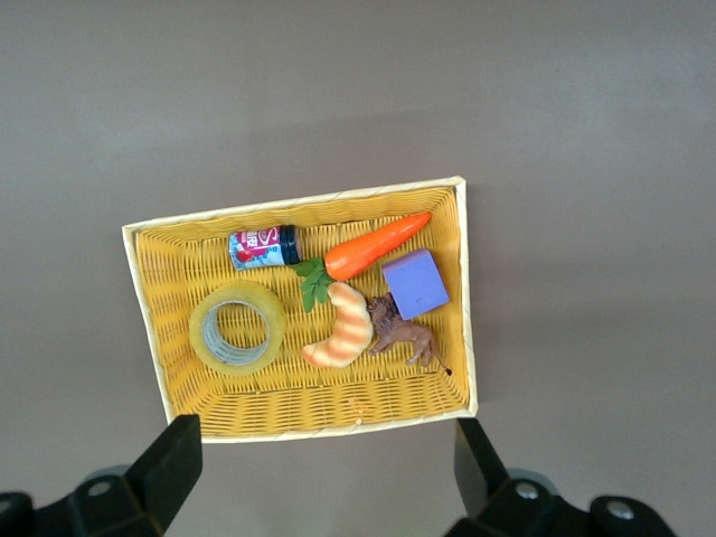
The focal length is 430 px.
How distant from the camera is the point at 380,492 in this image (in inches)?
24.61

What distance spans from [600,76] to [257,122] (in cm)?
41.6

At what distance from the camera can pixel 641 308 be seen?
1.870ft

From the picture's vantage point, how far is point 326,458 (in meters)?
0.614

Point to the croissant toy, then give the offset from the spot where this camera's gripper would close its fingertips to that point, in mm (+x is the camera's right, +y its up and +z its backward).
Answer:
(342, 327), offset (-11, -12, -380)

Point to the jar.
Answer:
(264, 247)

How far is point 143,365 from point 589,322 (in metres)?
0.603

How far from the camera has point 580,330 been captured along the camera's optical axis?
576 millimetres

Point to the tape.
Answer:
(237, 327)

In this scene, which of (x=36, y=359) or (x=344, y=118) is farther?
(x=36, y=359)

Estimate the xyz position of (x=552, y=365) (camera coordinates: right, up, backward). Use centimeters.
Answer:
(26.0, -12.9, -58.5)

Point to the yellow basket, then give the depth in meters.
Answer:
(152, 303), 0.518 meters

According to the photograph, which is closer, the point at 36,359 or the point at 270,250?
the point at 270,250

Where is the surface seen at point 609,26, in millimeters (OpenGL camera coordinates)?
(293, 287, -505)

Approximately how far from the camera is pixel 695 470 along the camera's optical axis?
61.4cm

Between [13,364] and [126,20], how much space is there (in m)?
0.473

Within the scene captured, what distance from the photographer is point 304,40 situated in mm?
507

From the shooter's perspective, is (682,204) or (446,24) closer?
(446,24)

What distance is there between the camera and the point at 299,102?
20.50 inches

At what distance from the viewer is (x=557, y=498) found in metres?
0.103

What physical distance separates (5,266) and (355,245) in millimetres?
460
